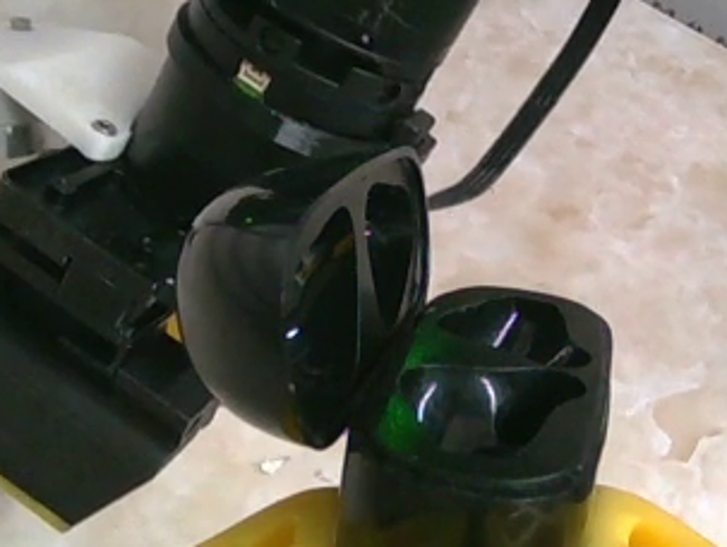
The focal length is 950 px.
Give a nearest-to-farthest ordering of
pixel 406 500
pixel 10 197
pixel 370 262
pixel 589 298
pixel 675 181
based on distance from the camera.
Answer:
pixel 406 500
pixel 370 262
pixel 10 197
pixel 589 298
pixel 675 181

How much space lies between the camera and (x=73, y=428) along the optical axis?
21.7 centimetres

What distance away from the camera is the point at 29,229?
0.675 feet

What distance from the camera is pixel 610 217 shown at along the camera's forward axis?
487 mm

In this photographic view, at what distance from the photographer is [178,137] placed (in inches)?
8.33

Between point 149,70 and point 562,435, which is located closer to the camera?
point 562,435

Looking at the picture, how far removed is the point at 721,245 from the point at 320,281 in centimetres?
45.4

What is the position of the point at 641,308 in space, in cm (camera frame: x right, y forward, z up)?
(13.4, 44.5, -1.7)

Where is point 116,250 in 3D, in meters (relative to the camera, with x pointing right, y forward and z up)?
(-0.051, 0.203, 0.005)

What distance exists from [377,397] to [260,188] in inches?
0.81

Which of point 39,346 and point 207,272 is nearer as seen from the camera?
point 207,272

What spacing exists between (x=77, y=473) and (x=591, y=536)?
168mm

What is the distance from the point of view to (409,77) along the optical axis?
0.204 meters

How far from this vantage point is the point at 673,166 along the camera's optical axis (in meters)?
0.534

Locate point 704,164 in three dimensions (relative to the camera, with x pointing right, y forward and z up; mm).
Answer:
(203, 543, 65)

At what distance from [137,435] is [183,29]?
8.9 cm

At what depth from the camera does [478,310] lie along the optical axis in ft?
0.333

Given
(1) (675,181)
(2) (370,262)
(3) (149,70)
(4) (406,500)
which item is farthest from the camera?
(1) (675,181)

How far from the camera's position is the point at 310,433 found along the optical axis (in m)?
0.078

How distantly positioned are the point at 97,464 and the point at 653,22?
0.557m

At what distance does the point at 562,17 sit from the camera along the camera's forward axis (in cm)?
62.6

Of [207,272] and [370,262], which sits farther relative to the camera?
[370,262]
